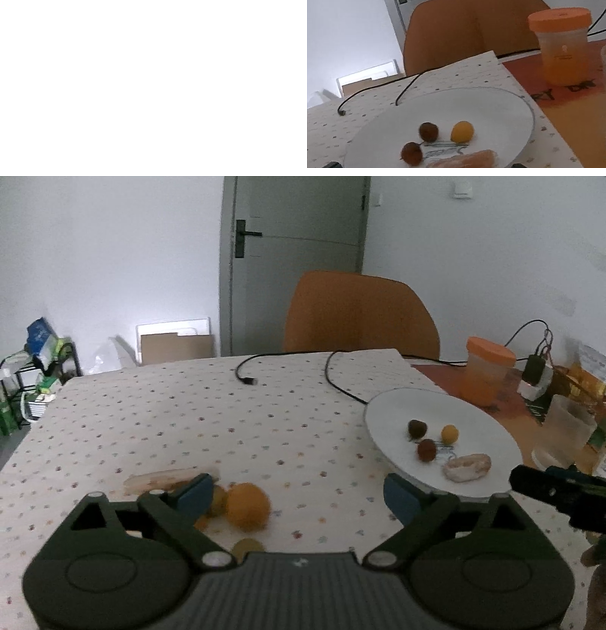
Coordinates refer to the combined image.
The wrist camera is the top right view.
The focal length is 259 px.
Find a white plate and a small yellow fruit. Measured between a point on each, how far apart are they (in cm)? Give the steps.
White plate: pixel (493, 103), depth: about 30.4 cm
Small yellow fruit: pixel (462, 131), depth: about 28.3 cm
Gap in the image plane: about 5.2 cm
Depth gap = 30.4 - 28.3 = 2.1 cm
Total distance = sqrt(gap in the image plane^2 + depth gap^2) = sqrt(5.2^2 + 2.1^2) = 5.6 cm
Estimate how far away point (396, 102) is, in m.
0.460
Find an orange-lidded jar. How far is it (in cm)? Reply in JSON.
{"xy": [561, 46], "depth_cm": 32.3}
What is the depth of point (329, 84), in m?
1.845
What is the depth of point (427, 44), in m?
0.720
